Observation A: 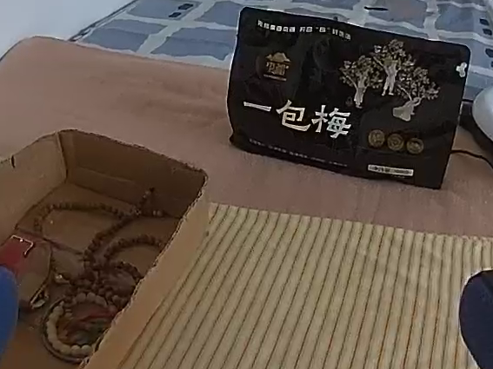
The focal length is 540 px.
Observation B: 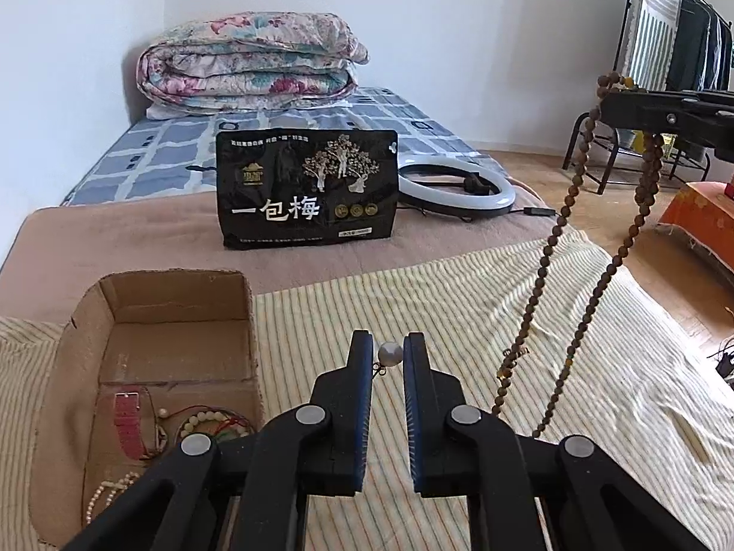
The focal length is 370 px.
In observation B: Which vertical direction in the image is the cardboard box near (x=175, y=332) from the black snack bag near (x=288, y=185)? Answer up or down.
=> down
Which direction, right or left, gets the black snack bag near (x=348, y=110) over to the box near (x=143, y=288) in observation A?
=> left
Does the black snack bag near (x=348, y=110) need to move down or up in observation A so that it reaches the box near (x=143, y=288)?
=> down
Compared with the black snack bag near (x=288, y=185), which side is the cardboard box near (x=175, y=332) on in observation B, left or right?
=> left
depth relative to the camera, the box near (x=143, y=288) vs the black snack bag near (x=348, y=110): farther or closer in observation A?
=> closer
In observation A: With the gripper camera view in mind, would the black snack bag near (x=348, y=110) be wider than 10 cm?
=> yes
